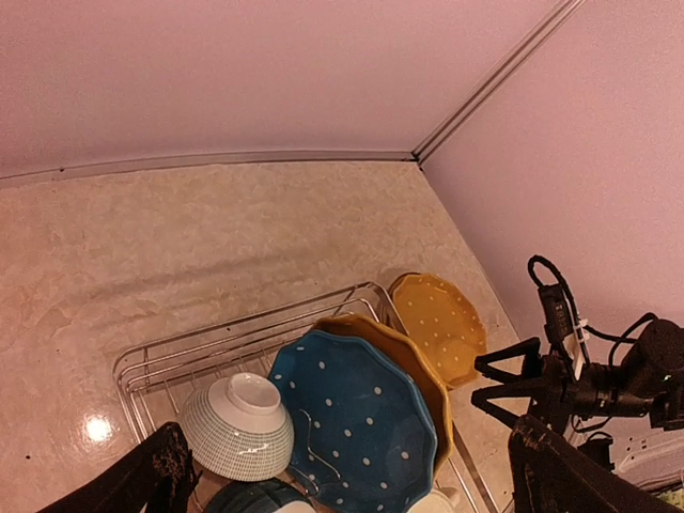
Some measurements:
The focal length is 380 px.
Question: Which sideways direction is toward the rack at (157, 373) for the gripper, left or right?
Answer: left

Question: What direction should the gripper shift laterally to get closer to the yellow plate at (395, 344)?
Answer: right

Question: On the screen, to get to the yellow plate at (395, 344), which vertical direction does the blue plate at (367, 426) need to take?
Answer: up

